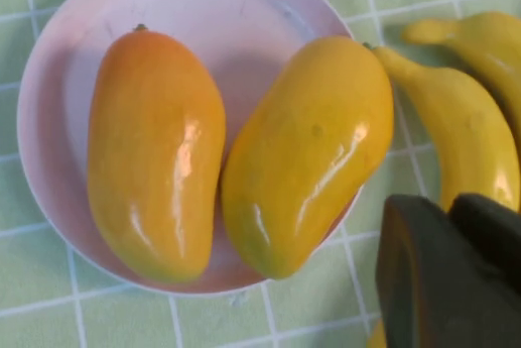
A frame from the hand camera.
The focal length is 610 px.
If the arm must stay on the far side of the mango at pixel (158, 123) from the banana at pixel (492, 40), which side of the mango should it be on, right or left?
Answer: left
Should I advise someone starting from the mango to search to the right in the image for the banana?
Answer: yes
